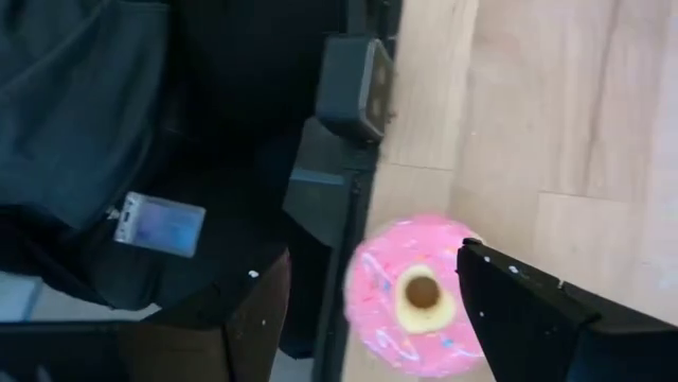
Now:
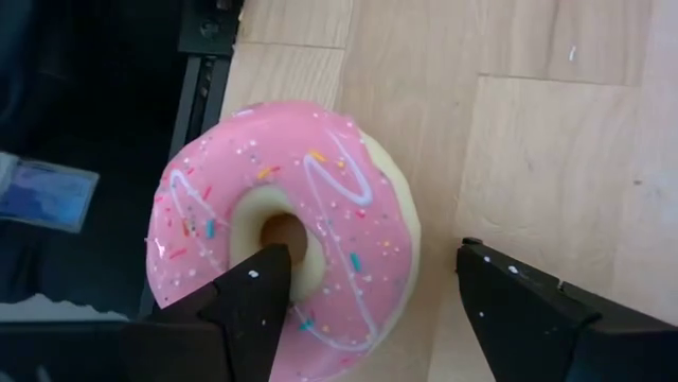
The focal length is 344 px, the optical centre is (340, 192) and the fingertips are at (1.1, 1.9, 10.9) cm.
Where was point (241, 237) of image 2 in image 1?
[402, 290]
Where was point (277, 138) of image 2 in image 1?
[429, 237]
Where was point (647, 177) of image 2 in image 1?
[652, 260]
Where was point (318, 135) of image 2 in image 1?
[453, 235]
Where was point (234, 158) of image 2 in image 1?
[403, 249]
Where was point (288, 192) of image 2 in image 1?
[434, 269]
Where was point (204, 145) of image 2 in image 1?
[388, 240]
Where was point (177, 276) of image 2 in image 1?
[367, 312]
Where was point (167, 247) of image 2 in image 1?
[361, 296]
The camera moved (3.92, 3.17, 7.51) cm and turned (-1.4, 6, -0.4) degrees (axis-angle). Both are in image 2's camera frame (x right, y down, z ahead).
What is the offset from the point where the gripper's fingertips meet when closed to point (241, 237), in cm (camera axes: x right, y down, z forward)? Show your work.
Same point in image 1: (402, 290)
Lens distortion: small
Corrected for the turn = (402, 290) rotated by (1.4, -6, 0.4) degrees = (364, 280)
Parallax in x = 364 - 241 = 123 px
Pixels from centre = 364 - 340 = 24 px
Depth = (focal length × move right - pixels from centre × move ahead) / parallax = (344 × 3.92 - 24 × 7.51) / 123 = (1348.48 - 180.24) / 123 = 1168.24 / 123 = 9.5 cm
Right of the camera = (x - centre x) × depth / focal length = (241 - 340) × 9.5 / 344 = -2.7 cm
Down from the camera = (y - centre y) × depth / focal length = (237 - 192) × 9.5 / 344 = 1.2 cm
From the fingertips = (right, down, depth) - fingertips = (-2.7, 1.2, 9.5) - (1.1, 1.9, 10.9) = (-3.8, -0.7, -1.4) cm
Would closing now pinch that exact spot? maybe
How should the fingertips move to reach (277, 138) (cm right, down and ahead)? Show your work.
Same point in image 1: (429, 237)
Lens distortion: small
Corrected for the turn = (429, 237) rotated by (1.4, -6, 0.4) degrees = (391, 228)
Parallax in x = 391 - 277 = 114 px
Pixels from centre = 391 - 340 = 51 px
Depth = (focal length × move right - pixels from centre × move ahead) / parallax = (344 × 3.92 - 51 × 7.51) / 114 = (1348.48 - 383.01) / 114 = 965.47 / 114 = 8.5 cm
Right of the camera = (x - centre x) × depth / focal length = (277 - 340) × 8.5 / 344 = -1.6 cm
Down from the camera = (y - centre y) × depth / focal length = (138 - 192) × 8.5 / 344 = -1.3 cm
From the fingertips = (right, down, depth) - fingertips = (-1.6, -1.3, 8.5) - (1.1, 1.9, 10.9) = (-2.7, -3.2, -2.4) cm
Would closing now pinch that exact spot? no
